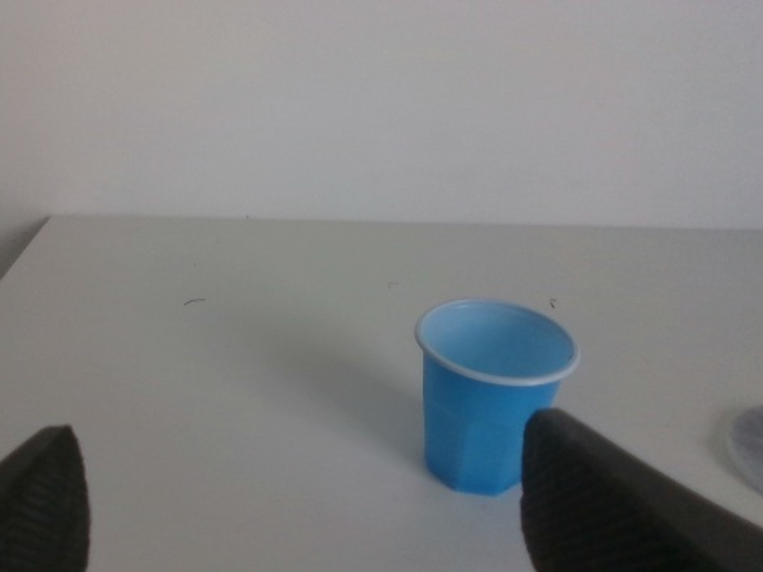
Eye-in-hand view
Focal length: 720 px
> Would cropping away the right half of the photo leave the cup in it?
no
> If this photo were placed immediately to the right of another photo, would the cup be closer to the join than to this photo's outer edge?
no
